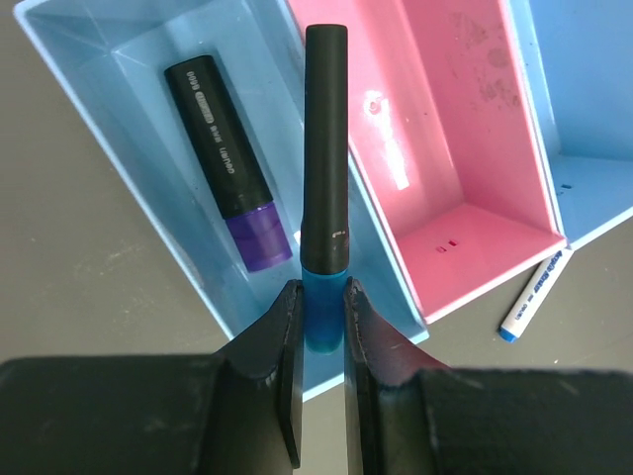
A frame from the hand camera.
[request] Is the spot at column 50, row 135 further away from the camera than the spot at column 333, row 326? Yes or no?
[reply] yes
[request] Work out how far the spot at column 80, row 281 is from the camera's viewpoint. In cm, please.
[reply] 20.1 centimeters
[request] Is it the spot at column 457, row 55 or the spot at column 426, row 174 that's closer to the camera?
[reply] the spot at column 457, row 55
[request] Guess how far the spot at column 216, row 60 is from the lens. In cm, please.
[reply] 18.4 centimeters
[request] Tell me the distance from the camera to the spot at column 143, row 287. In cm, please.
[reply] 21.0 centimeters
